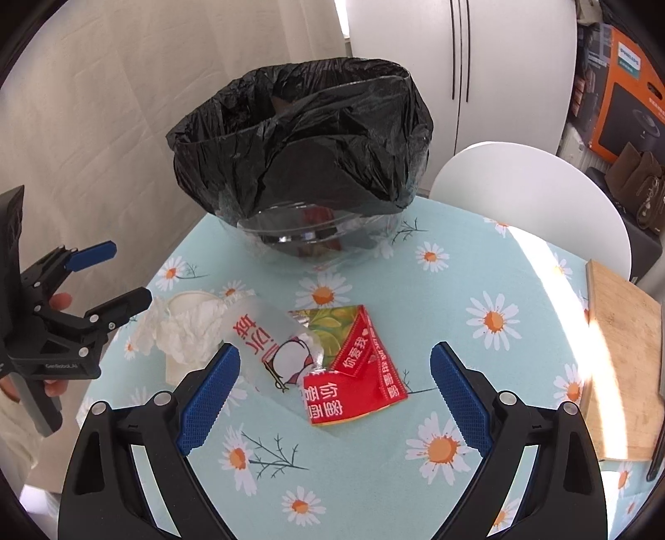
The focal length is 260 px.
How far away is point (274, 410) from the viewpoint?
211mm

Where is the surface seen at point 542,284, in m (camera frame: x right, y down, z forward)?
(0.250, 0.009, 0.228)

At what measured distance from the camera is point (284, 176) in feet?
0.472

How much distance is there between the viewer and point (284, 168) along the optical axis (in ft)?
0.451

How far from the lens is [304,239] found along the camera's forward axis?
0.216m

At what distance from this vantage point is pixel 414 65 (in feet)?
2.568

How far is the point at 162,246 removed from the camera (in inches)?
20.90

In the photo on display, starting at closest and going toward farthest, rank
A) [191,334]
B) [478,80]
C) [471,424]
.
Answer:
[471,424] < [191,334] < [478,80]

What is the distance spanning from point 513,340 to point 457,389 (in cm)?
18.5

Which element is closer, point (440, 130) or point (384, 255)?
point (384, 255)

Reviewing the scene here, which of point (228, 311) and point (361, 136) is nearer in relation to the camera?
point (361, 136)

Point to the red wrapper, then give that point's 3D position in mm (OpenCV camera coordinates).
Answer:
(353, 382), at (19, 91, 205)

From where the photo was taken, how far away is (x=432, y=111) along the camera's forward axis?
93.6 cm

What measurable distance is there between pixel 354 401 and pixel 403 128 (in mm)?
222

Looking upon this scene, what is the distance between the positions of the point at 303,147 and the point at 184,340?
0.571 ft

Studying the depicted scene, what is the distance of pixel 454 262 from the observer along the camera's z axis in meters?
0.267

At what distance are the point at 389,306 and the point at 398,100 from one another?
0.619ft

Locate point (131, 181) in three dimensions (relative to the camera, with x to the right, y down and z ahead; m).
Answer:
(-0.431, -0.204, 0.395)
